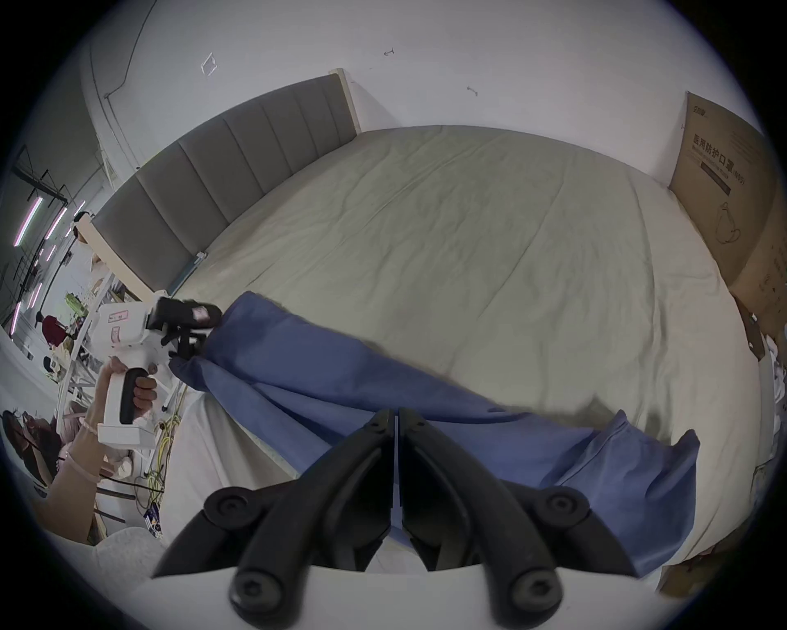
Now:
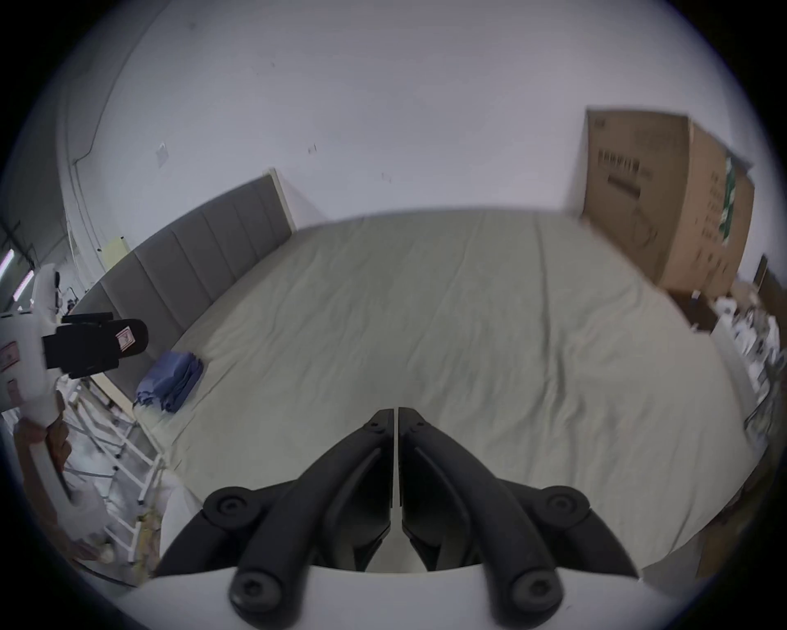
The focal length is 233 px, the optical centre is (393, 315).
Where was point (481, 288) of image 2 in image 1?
[586, 213]
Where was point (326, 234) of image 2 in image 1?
[399, 136]
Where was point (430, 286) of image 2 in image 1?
[531, 197]
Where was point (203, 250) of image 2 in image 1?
[259, 141]
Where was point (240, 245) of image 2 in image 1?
[300, 139]
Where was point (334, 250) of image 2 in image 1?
[411, 149]
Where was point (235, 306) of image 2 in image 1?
[292, 195]
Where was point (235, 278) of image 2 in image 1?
[291, 172]
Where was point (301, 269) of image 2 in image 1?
[372, 163]
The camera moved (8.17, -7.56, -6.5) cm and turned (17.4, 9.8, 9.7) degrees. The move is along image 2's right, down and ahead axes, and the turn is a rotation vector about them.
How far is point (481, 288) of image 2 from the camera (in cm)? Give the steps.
Same point in image 1: (586, 213)
Lens distortion: too large to triangulate
Depth ≈ 48.6 cm
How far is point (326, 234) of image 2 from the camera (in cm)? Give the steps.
Same point in image 1: (399, 136)
Lens distortion: too large to triangulate
Depth ≈ 97.9 cm
